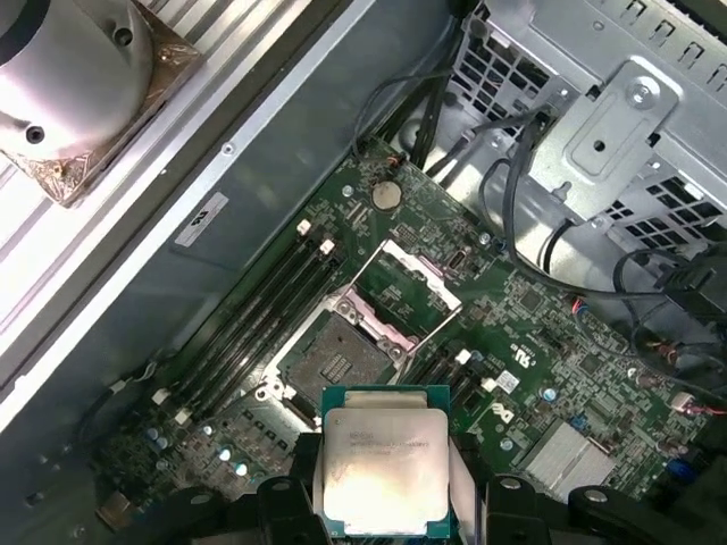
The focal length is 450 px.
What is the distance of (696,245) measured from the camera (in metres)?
0.27

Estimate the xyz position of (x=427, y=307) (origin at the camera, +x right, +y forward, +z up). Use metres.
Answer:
(0.046, 0.311, -0.020)

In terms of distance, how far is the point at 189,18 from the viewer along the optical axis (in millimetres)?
354

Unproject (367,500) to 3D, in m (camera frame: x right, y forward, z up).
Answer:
(0.002, 0.153, -0.076)

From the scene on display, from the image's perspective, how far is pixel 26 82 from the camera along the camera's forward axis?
0.27 meters

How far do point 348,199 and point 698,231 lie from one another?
0.22 m

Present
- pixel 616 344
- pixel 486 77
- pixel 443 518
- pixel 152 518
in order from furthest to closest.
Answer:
1. pixel 616 344
2. pixel 486 77
3. pixel 443 518
4. pixel 152 518

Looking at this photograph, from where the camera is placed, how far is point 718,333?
0.824 feet

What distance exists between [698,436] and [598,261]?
0.438ft

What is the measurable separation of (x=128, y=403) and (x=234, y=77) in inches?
9.91

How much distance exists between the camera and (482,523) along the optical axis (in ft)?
0.35

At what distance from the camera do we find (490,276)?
311 mm

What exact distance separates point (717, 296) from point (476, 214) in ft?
0.49

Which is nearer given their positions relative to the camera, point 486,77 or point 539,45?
point 539,45

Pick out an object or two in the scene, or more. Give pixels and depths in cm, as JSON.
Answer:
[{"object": "bare socket", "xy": [336, 361], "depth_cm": 30.5}, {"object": "square chip", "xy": [384, 472], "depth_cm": 15.3}]

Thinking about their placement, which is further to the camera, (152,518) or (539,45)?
(539,45)

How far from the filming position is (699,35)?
235mm

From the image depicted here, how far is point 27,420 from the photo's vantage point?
204mm
